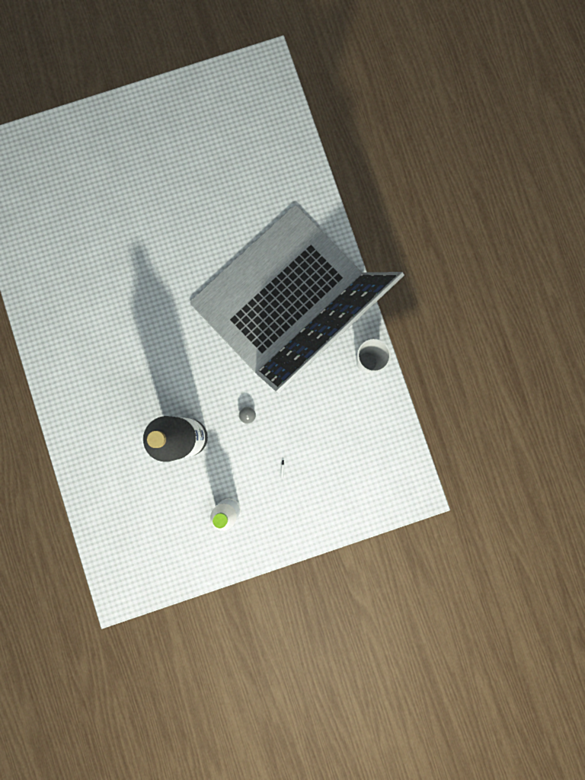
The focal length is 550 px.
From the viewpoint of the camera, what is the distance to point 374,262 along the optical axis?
1.994 meters

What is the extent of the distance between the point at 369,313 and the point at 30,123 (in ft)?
3.103

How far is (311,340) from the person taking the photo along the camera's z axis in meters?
1.166

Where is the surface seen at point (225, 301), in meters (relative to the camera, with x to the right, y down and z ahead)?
(-0.159, -0.209, 1.288)

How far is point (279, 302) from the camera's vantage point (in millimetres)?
1287

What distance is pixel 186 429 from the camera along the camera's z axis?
41.12 inches

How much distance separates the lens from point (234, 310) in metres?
1.287

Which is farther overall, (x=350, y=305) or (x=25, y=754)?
(x=25, y=754)

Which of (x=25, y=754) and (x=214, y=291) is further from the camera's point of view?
(x=25, y=754)

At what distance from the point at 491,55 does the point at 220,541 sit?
201.1cm

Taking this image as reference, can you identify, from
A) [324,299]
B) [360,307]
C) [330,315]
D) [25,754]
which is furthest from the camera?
[25,754]

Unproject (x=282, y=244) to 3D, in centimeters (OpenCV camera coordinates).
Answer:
(-2.4, -34.7, 129.8)

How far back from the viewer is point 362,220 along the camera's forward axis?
200.6cm

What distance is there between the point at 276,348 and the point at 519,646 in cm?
142.5

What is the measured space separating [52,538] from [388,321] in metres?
1.418

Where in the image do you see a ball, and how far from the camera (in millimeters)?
[247, 415], 1240 millimeters

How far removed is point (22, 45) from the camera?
6.750 ft

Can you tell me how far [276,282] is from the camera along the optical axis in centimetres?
129.0

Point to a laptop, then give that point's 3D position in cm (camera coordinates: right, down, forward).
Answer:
[289,298], at (-0.8, -21.5, 128.7)
